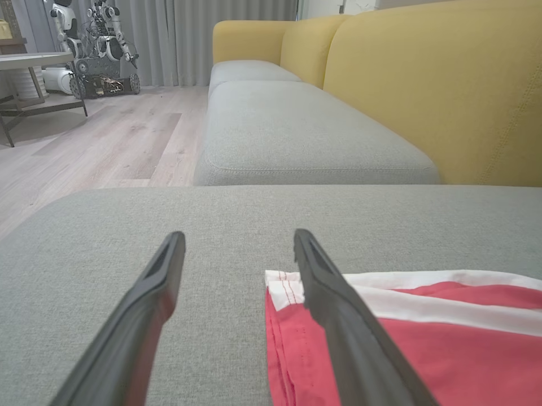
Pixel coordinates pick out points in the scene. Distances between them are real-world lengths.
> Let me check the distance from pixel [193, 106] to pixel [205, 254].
247 cm
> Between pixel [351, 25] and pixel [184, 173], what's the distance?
98 cm
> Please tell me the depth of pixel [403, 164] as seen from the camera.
64 cm
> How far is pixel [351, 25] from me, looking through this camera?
124 cm
